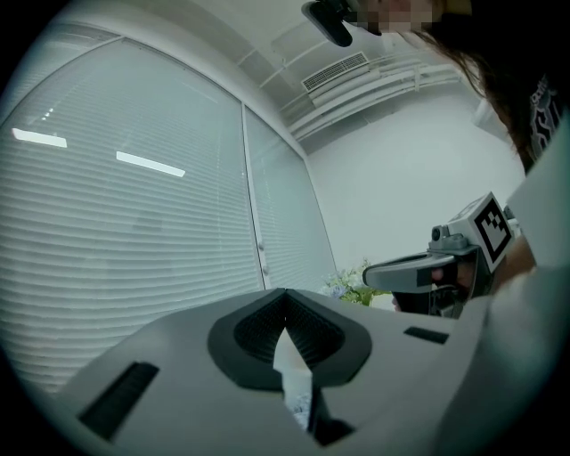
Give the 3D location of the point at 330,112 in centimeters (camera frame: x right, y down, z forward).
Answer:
(59.7, -147.5, 138.1)

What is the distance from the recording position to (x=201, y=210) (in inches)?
15.41

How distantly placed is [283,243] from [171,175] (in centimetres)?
58.0

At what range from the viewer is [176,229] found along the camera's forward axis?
1.016ft

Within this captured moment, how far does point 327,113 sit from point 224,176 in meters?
1.75

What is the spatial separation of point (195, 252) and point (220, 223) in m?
0.14

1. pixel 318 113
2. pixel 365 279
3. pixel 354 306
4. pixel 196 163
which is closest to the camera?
pixel 354 306

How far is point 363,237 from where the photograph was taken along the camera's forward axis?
3.957ft

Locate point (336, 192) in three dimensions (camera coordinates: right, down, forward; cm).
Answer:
(58.5, -38.2, 144.7)

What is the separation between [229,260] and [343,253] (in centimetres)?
117.1

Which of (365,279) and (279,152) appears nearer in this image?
(365,279)

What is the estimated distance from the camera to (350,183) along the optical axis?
1.38 m

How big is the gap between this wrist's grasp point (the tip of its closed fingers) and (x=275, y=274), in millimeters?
513

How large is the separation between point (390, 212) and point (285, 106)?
187.5cm

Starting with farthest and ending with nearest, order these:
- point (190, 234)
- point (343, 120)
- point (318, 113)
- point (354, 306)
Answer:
point (343, 120) > point (318, 113) > point (190, 234) > point (354, 306)

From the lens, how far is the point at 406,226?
1001 millimetres

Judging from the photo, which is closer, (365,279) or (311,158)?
(365,279)

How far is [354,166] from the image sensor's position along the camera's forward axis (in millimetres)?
1389

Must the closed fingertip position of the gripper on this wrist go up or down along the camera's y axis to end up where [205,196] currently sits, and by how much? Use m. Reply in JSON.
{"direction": "up", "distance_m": 0.156}

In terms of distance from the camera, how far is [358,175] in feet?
4.42

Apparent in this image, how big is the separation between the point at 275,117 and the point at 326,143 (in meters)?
0.80

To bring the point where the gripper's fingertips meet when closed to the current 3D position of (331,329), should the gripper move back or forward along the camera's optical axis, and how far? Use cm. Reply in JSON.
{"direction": "back", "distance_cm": 5.2}

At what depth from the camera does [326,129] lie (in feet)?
5.65

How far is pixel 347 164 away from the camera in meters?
1.44

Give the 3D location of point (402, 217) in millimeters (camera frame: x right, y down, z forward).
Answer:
(1112, -82, 1035)

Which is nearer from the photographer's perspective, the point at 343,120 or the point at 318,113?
the point at 318,113

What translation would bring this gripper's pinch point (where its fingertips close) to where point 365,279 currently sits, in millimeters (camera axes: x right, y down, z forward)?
(89, 10, 31)
